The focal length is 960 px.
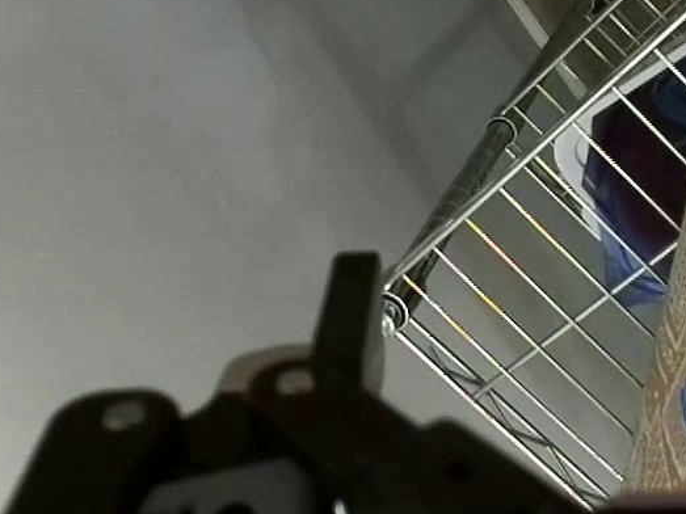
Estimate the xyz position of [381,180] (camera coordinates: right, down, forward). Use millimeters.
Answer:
(38, -76, 943)

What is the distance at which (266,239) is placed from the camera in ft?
2.53

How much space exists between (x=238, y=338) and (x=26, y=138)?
0.630ft

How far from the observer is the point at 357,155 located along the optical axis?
93.2 centimetres

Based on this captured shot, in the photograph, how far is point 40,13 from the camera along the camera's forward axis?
2.296ft

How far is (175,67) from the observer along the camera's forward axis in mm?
786

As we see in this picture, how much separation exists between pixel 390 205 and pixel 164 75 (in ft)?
0.87

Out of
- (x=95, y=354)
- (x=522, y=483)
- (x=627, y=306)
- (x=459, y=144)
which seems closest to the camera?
(x=522, y=483)

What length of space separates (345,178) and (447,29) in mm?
444

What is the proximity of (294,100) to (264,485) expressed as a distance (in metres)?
0.80

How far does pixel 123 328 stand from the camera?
0.62 m

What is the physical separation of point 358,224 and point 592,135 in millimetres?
247

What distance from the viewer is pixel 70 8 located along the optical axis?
28.52 inches

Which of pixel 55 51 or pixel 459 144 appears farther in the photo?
pixel 459 144

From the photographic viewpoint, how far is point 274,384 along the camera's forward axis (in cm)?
11.8

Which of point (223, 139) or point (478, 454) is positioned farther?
point (223, 139)

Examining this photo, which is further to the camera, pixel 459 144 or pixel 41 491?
pixel 459 144

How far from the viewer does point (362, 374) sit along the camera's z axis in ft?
0.42

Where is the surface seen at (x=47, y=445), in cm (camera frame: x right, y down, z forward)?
(-3.1, 2.0, 10.9)

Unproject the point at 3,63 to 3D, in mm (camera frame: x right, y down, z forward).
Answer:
(-218, -127, 653)

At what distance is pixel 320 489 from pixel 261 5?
34.04 inches

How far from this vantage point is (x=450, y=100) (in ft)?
3.79

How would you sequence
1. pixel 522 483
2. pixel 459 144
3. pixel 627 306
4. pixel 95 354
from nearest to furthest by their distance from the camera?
pixel 522 483
pixel 95 354
pixel 627 306
pixel 459 144
